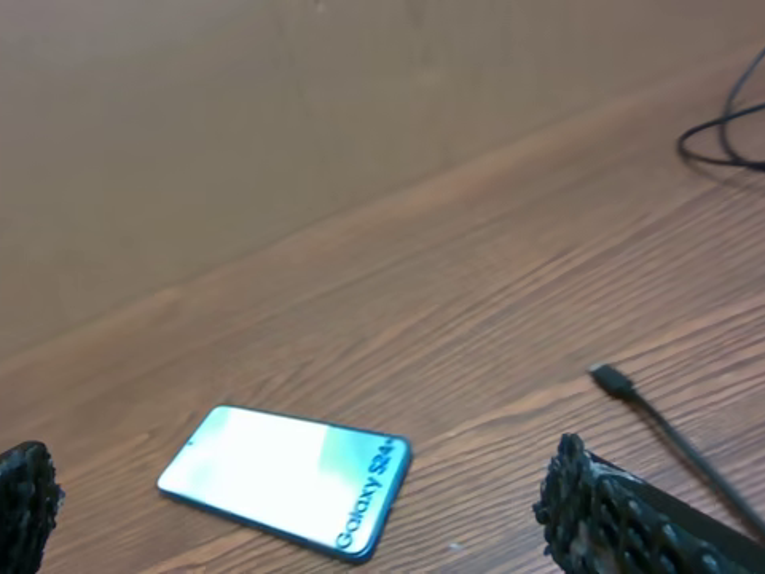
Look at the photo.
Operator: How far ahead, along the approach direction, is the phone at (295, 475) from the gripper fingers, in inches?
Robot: 6.1
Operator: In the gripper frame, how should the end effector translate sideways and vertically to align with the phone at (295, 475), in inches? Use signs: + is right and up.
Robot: (-0.3, -6.3)
